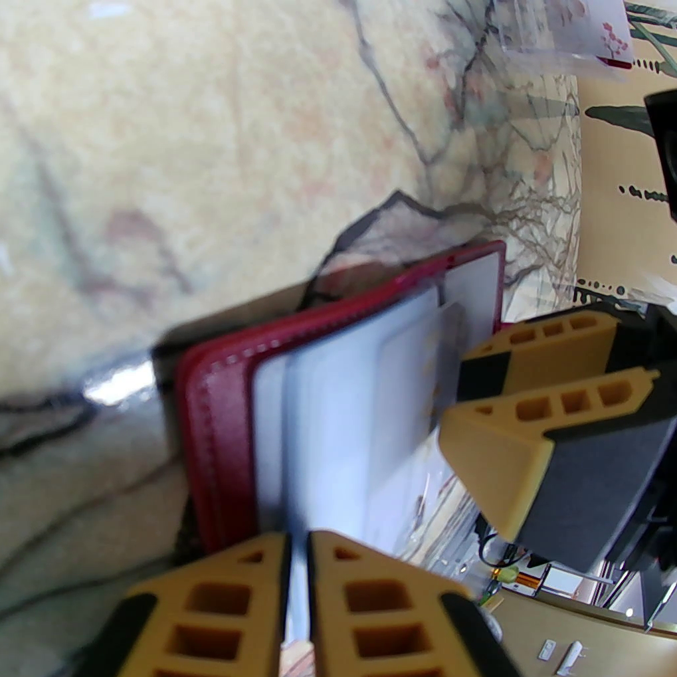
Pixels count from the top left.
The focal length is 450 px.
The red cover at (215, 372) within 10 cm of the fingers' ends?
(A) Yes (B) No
A
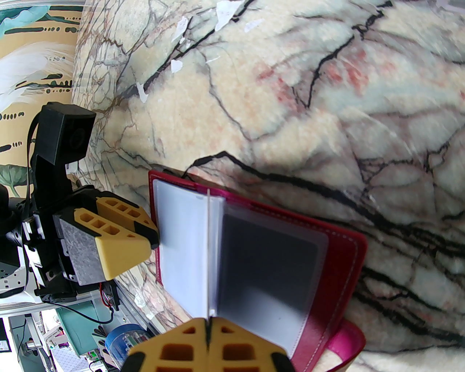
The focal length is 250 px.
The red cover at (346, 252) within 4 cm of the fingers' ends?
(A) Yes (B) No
B
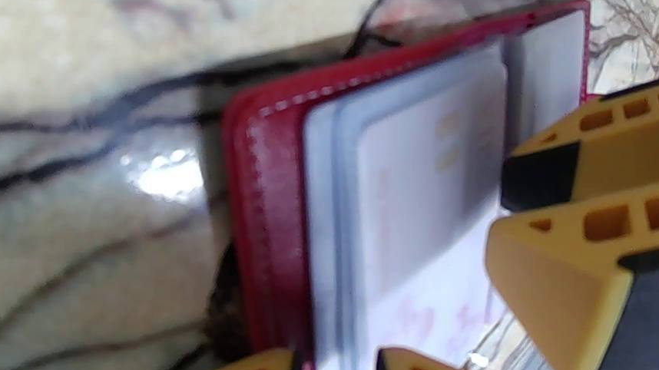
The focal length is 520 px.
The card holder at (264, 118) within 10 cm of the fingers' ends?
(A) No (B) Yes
B
